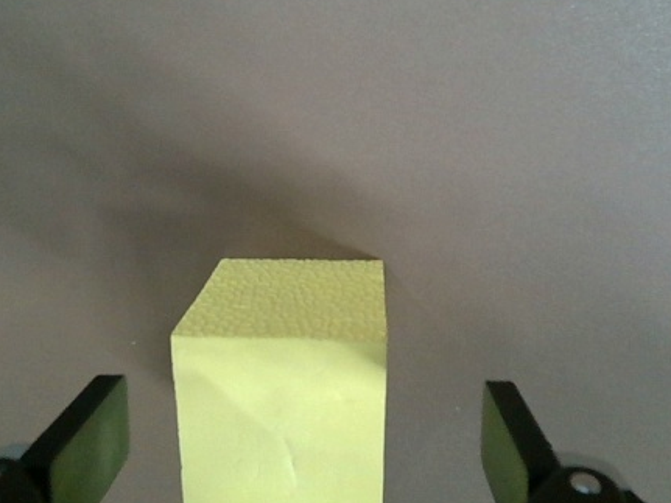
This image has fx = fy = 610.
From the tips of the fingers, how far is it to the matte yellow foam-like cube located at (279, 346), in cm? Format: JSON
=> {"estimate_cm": 1.9}
